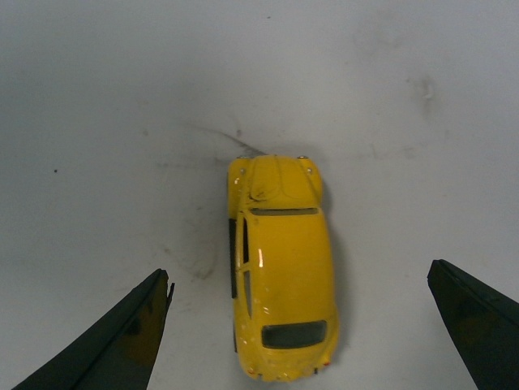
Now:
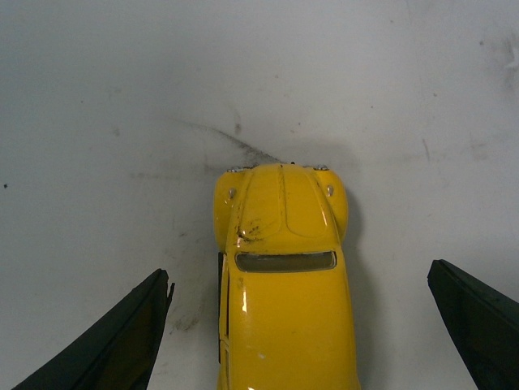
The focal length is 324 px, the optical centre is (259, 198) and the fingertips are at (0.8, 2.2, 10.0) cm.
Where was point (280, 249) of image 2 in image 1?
[279, 205]
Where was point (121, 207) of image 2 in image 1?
[150, 188]
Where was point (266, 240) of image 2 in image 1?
[269, 200]
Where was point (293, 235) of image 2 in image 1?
[287, 197]
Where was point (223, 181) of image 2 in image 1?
[235, 164]
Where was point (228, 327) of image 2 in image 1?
[247, 254]
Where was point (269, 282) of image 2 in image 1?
[274, 224]
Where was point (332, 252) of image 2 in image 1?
[314, 208]
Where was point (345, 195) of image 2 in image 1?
[319, 176]
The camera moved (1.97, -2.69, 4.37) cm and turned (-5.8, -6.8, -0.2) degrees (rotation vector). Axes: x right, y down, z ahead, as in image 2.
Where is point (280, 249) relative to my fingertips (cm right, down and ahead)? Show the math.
Same point in image 1: (279, 205)
Lens distortion: small
Corrected for the turn = (279, 205) rotated by (5.8, 6.8, 0.2) degrees = (318, 172)
Disparity in y = 172 - 249 = -77 px
Pixels from centre = 172 - 198 = -26 px
Depth = (focal length * move down - pixels from centre * move ahead) / disparity = (324 * (-2.69) - (-26) * 4.37) / (-77) = (-871.56 - (-113.62)) / (-77) = -757.94 / (-77) = 9.8 cm
Right of the camera = (x - centre x) * depth / focal length = (280 - 259) * 9.8 / 324 = 0.6 cm
Down from the camera = (y - centre y) * depth / focal length = (249 - 198) * 9.8 / 324 = 1.5 cm
Offset = (right, down, depth) - fingertips = (0.6, 1.5, 9.8) - (0.8, 2.2, 10.0) = (-0.2, -0.7, -0.2) cm
Between the fingers? yes
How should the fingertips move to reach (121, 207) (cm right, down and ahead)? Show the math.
Same point in image 1: (150, 188)
Lens distortion: small
Corrected for the turn = (150, 188) rotated by (5.8, 6.8, 0.2) degrees = (191, 155)
Disparity in x = 191 - 121 = 70 px
Pixels from centre = 191 - 259 = -68 px
Depth = (focal length * move right - pixels from centre * move ahead) / disparity = (324 * 1.97 - (-68) * 4.37) / 70 = (638.28 - (-297.16)) / 70 = 935.44 / 70 = 13.4 cm
Right of the camera = (x - centre x) * depth / focal length = (121 - 259) * 13.4 / 324 = -5.7 cm
Down from the camera = (y - centre y) * depth / focal length = (207 - 198) * 13.4 / 324 = 0.4 cm
Offset = (right, down, depth) - fingertips = (-5.7, 0.4, 13.4) - (0.8, 2.2, 10.0) = (-6.5, -1.8, 3.4) cm
Between the fingers? no
